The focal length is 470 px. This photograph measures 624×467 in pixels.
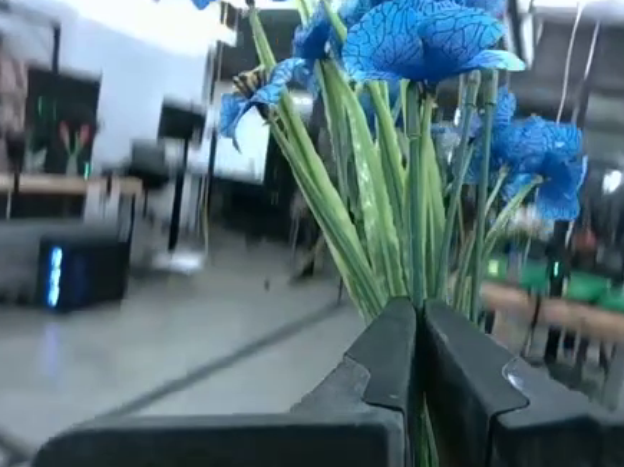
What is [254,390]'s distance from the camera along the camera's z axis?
96.34 inches

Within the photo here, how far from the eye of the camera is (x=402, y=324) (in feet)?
0.286

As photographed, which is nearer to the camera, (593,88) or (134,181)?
(134,181)

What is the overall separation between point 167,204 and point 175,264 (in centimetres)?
69.2

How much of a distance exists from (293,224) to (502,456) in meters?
5.057

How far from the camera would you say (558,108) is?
4275 mm

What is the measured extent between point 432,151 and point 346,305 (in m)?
4.095

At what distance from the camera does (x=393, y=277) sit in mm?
117

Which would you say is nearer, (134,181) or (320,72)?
(320,72)

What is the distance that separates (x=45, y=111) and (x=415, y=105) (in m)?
3.940

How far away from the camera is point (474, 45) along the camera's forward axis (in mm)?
100

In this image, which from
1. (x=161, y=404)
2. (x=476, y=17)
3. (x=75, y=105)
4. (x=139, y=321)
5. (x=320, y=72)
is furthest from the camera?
(x=75, y=105)

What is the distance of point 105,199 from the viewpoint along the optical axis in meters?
3.683

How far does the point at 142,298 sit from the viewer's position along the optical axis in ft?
11.882

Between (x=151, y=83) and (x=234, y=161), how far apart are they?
1079mm

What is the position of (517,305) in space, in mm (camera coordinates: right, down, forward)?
(774, 274, 1664)

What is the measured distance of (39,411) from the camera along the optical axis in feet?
6.781

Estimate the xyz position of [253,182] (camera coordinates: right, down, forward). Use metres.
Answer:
(-0.623, -0.556, 5.229)

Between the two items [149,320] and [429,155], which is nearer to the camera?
[429,155]

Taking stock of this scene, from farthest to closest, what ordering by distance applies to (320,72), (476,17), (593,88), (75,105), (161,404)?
(593,88) > (75,105) > (161,404) > (320,72) > (476,17)

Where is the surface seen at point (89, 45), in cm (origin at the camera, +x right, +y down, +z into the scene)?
(-182.4, -156.5, 413.4)

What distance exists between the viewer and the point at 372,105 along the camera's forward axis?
0.120 meters

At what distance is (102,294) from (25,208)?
2.292 ft
